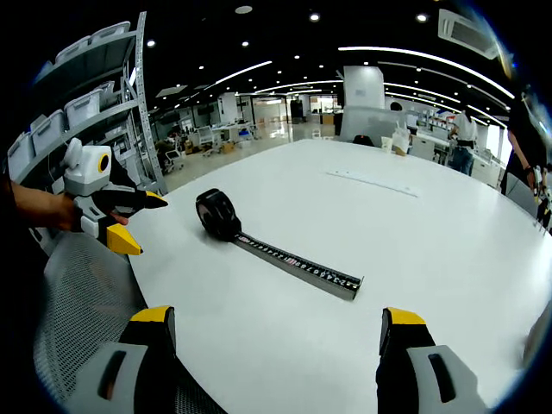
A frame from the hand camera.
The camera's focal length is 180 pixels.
Operator: What's the distance from my viewpoint to point x=321, y=225?
Robot: 33 cm.
Operator: At what distance from the camera does point x=184, y=180 appear?
Robot: Around 262 cm.
Operator: How far is point x=321, y=225 from point x=214, y=102?
Robot: I'd say 597 cm.
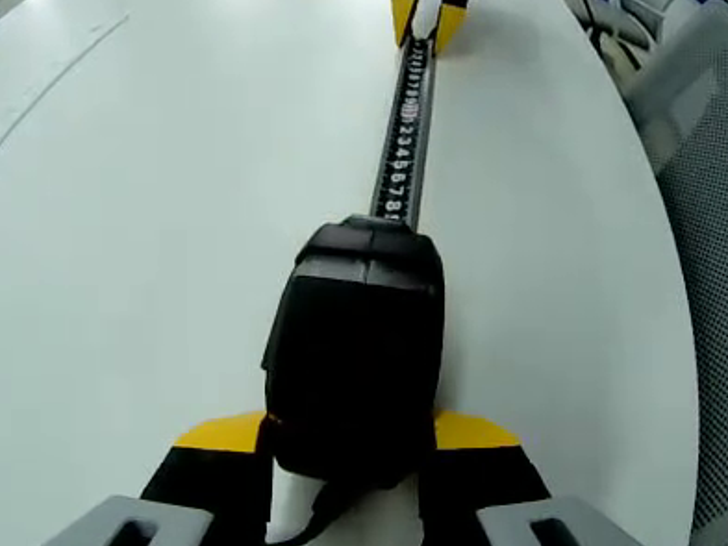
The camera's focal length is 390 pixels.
Operator: What's the distance from my viewpoint to point x=75, y=358?
Robot: 16 cm.
Operator: At what distance from the camera does point x=480, y=148 appear?
Robot: Around 24 cm.
Operator: How far is point x=538, y=156 from point x=586, y=361?
Robot: I'd say 14 cm.
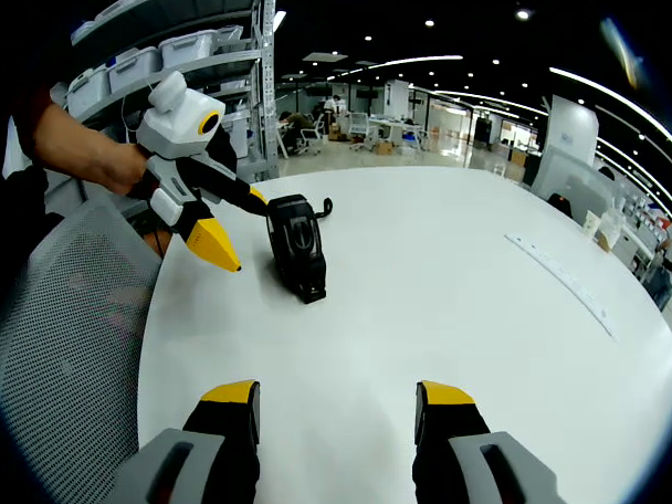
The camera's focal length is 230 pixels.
Operator: What's the distance from my viewpoint to point x=327, y=468?
Robot: 10 cm.
Operator: At what distance from the camera does point x=319, y=249 appear?
Robot: Around 23 cm.
Operator: How far is point x=504, y=161 from point x=520, y=255?
Robot: I'd say 557 cm.
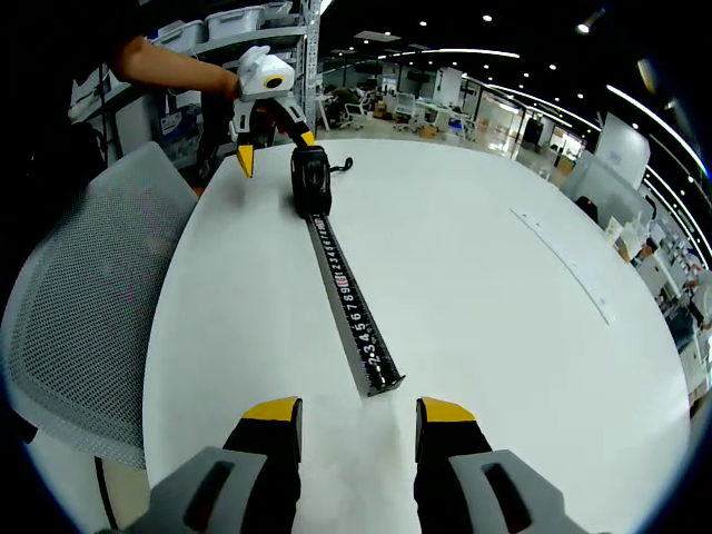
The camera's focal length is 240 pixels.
Operator: What's the distance from my viewpoint to point x=213, y=428?
Robot: 12 cm.
Operator: At what distance from the camera does point x=270, y=387 appear?
Robot: Around 15 cm.
Operator: How far is point x=540, y=287 from point x=491, y=122?
Robot: I'd say 575 cm.
